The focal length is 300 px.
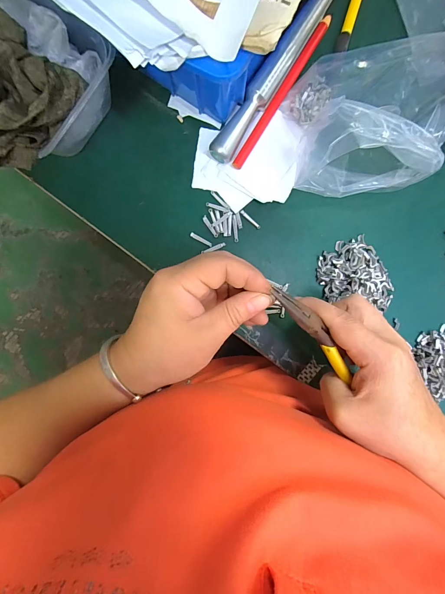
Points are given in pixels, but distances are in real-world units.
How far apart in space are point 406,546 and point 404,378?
87 millimetres

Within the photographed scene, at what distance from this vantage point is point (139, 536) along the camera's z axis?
122 mm

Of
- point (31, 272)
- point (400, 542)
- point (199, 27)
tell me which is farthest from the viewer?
point (31, 272)

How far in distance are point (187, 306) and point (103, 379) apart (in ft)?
0.241

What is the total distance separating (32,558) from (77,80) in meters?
0.280

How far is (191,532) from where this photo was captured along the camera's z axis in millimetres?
131

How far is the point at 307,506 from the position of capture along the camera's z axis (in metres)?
0.157

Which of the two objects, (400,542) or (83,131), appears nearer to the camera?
(400,542)

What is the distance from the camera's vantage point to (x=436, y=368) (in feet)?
0.910

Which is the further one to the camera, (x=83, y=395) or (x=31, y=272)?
(x=31, y=272)

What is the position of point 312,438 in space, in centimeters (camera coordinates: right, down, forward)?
(5.8, 9.1, 19.2)

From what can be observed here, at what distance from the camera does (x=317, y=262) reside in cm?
28.6

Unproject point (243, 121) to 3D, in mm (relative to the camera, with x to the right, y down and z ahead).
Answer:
(19, -154, 263)

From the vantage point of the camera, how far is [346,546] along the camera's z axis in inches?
5.83

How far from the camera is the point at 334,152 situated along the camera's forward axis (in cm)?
23.0

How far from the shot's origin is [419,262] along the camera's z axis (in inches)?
11.32

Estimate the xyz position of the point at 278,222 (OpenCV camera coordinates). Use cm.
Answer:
(5.3, -7.1, 28.5)

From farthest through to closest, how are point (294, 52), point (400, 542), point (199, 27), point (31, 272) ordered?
point (31, 272)
point (294, 52)
point (199, 27)
point (400, 542)

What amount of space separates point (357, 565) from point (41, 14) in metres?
0.395

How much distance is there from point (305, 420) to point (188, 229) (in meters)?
0.190

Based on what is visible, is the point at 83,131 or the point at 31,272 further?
the point at 31,272

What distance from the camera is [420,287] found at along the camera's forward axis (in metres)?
0.289

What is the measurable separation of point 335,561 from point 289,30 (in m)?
0.372
